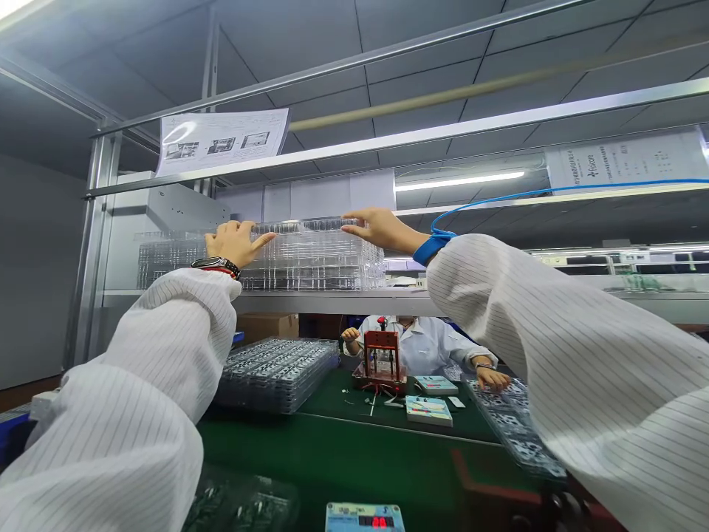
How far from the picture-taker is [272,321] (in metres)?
2.243

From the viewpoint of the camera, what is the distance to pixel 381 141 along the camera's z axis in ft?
1.136

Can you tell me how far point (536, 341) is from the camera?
159 mm

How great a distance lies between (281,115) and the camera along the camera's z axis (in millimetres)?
483

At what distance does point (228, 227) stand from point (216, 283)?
186 millimetres

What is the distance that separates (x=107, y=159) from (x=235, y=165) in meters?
0.463

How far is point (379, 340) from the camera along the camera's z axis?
94.1cm

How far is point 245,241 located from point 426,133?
34.1 cm

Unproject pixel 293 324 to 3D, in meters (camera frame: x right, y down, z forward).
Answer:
(-0.706, 0.890, 2.603)

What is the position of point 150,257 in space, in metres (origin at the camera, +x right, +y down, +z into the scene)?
(-0.467, -0.026, 0.476)

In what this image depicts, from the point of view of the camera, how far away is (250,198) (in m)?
1.015

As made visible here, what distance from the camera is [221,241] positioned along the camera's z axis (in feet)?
1.134

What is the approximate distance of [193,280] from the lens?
22.7 cm

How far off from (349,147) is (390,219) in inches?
6.82

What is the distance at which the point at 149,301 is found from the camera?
0.227 meters

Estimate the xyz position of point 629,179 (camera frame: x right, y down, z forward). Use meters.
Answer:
(0.731, -0.308, 0.698)
